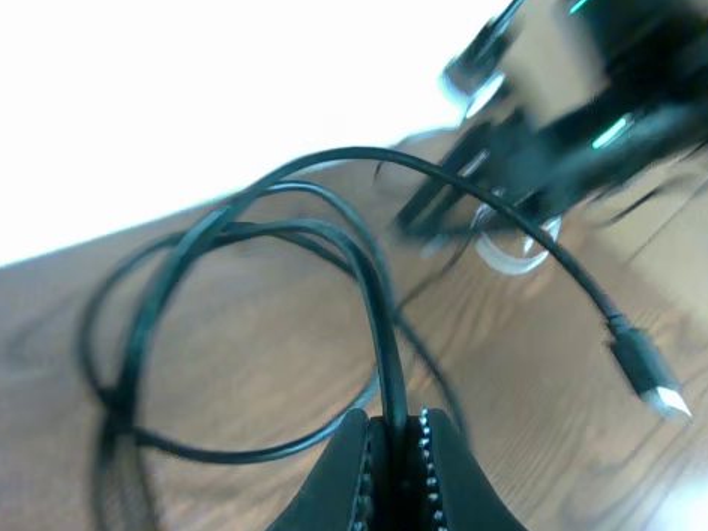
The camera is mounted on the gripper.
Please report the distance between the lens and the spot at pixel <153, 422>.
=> 44.1 cm
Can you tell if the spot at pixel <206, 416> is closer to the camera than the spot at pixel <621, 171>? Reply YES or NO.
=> NO
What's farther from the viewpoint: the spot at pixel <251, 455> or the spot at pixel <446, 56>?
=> the spot at pixel <446, 56>
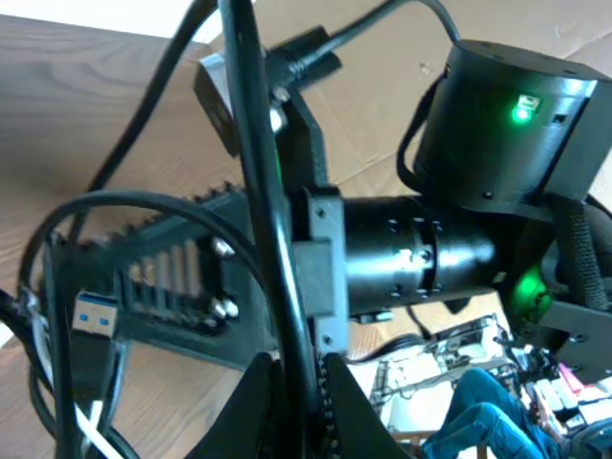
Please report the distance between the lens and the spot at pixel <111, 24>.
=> 63.8 cm
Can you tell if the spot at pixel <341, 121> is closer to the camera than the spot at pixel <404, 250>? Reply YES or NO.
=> NO
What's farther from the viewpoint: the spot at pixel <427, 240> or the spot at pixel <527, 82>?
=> the spot at pixel <427, 240>
